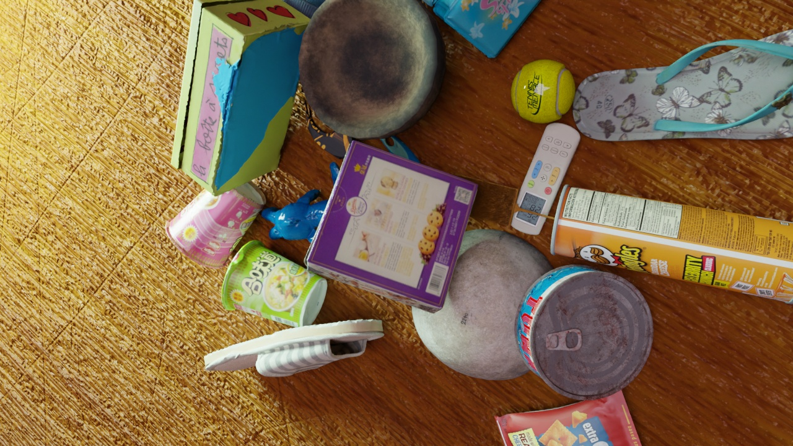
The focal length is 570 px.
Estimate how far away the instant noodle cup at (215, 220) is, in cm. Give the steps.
Endpoints: (250, 183), (195, 262)
Actual size ≈ 13.0 cm
Apparent size = √((250 - 195)² + (262 - 183)²) = 96 px
Depth = focal length × actual size / apparent size = 570 × 13.0 / 96 = 77.2 cm
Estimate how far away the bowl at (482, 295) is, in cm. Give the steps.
Endpoints: (493, 229), (461, 373)
Actual size ≈ 16.6 cm
Apparent size = √((493 - 461)² + (373 - 229)²) = 148 px
Depth = focal length × actual size / apparent size = 570 × 16.6 / 148 = 63.9 cm
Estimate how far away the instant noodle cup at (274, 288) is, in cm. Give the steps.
Endpoints: (226, 270), (323, 302)
Actual size ≈ 13.2 cm
Apparent size = √((323 - 226)² + (302 - 270)²) = 102 px
Depth = focal length × actual size / apparent size = 570 × 13.2 / 102 = 73.8 cm
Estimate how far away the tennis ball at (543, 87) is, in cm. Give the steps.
Endpoints: (511, 91), (575, 91)
Actual size ≈ 6.8 cm
Apparent size = 575 - 511 = 64 px
Depth = focal length × actual size / apparent size = 570 × 6.8 / 64 = 60.6 cm
